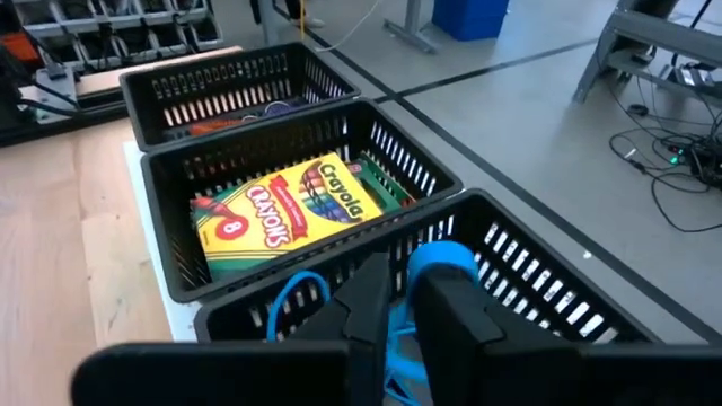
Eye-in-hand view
how far forward along the gripper's axis is the yellow-and-green crayon box at column 282, row 214 relative to the finger tips
Report lengths in m. 0.098
left or right for the yellow-and-green crayon box at column 282, row 214 left
